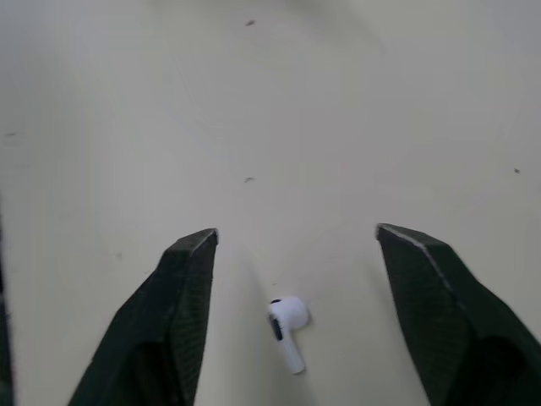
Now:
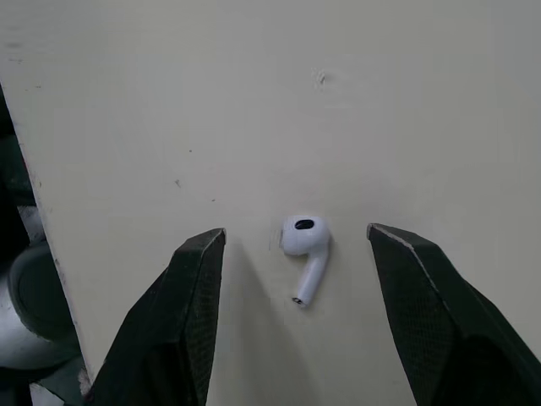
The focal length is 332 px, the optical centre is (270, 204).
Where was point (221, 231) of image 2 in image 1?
on the gripper
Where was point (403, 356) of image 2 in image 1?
on the gripper
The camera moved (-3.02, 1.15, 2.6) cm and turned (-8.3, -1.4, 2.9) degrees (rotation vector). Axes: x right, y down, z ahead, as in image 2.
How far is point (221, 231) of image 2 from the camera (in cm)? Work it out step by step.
Match in image 1: it moves with the camera, so can't triangulate
Estimated depth ~ 10.2 cm
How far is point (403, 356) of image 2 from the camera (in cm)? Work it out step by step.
Match in image 1: it moves with the camera, so can't triangulate
Estimated depth ~ 7.9 cm
